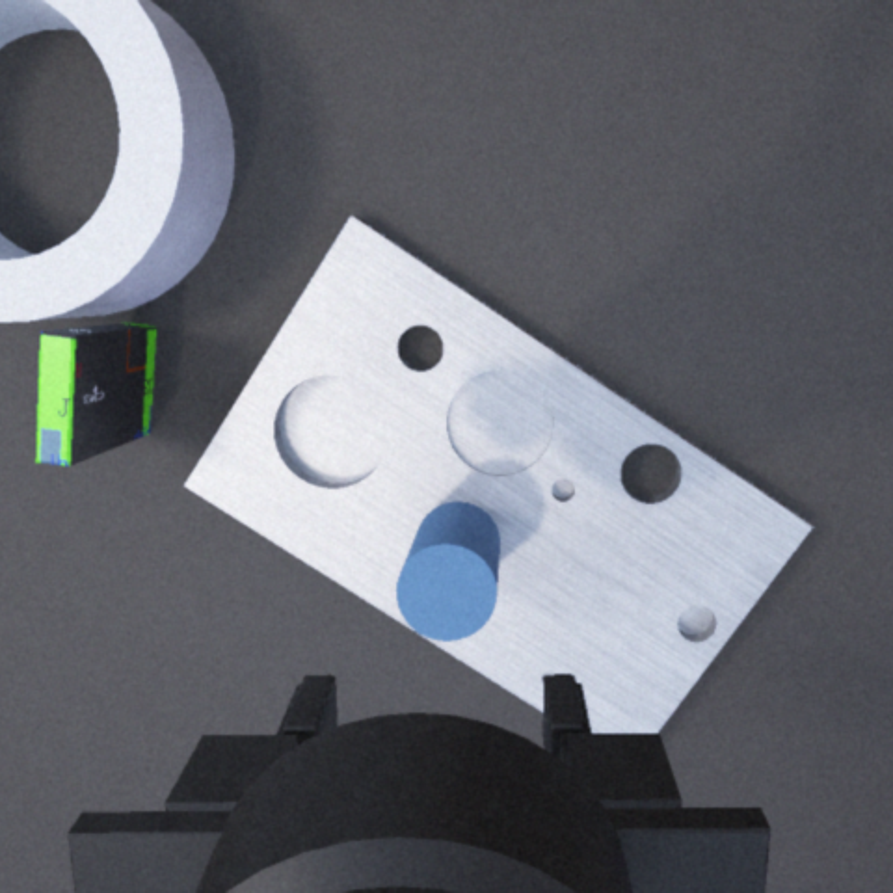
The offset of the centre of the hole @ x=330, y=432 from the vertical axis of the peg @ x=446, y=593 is 58 mm.
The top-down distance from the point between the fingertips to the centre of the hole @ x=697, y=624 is 86 mm.
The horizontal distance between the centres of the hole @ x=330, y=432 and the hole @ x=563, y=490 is 82 mm.
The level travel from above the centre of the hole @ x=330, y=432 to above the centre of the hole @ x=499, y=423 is 58 mm.
